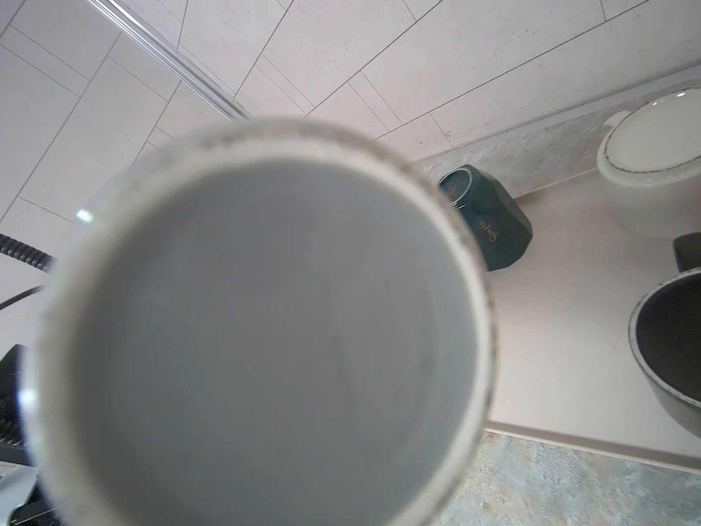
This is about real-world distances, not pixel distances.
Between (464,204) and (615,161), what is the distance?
0.122 m

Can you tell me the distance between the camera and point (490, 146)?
0.508m

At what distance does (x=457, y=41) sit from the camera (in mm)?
411

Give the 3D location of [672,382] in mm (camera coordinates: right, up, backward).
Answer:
(181, -63, -168)

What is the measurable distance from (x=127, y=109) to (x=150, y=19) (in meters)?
0.172

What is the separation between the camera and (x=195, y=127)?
0.724 metres

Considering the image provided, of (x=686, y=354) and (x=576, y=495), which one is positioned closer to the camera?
(x=686, y=354)

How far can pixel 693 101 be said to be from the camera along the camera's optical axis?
9.17 inches

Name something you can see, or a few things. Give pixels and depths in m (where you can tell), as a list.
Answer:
- grey mug (272, 327)
- dark green mug (489, 228): 0.343 m

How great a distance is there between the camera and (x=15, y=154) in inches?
21.51

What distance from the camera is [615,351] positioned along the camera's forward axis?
0.267 m

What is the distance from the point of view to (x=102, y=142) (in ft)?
2.042

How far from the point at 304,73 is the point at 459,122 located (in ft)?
0.975

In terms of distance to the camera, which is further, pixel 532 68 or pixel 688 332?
pixel 532 68

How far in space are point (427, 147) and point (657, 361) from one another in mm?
485

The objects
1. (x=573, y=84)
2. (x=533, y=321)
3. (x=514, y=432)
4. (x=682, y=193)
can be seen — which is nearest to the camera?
(x=682, y=193)

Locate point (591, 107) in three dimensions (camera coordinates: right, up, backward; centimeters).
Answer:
(31.7, 18.9, -40.8)

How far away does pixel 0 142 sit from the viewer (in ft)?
1.756
